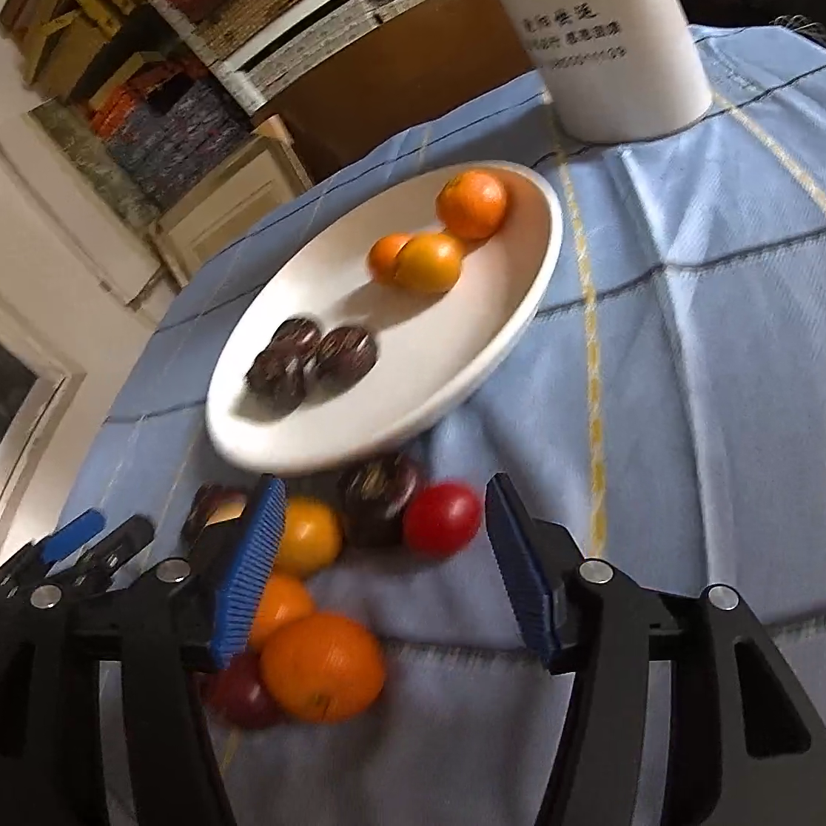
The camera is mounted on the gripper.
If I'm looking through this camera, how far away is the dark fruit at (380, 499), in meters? 0.184 meters
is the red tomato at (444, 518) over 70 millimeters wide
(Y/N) N
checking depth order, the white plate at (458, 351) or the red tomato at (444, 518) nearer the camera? the red tomato
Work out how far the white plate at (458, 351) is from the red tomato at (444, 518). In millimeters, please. 99 millimeters
